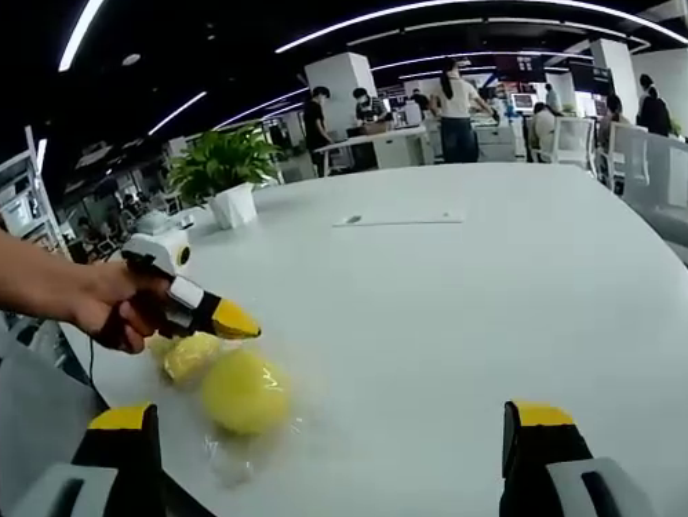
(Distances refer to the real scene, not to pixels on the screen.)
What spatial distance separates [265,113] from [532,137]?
520.2cm

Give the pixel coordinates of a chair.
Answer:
(672, 203)

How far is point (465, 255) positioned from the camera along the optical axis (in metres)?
0.421

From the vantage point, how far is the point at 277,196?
1.231 meters

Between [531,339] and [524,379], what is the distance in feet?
0.176

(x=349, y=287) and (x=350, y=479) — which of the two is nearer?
(x=350, y=479)

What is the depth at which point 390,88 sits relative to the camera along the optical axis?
5.584m

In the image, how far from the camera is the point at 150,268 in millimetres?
250

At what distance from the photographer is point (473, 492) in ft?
0.434

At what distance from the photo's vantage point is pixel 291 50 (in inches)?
157.25

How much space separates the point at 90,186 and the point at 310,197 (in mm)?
5997

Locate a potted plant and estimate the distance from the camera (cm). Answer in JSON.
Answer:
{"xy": [224, 168], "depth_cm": 79.9}

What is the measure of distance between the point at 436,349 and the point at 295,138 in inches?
237.96

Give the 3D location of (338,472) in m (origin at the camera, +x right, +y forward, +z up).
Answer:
(-0.002, 0.173, -0.158)

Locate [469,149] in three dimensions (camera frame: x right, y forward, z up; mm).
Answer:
(1199, 2462, 1055)

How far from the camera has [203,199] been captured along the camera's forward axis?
858mm

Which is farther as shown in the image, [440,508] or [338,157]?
[338,157]

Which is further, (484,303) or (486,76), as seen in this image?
(486,76)

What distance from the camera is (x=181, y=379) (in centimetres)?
29.9
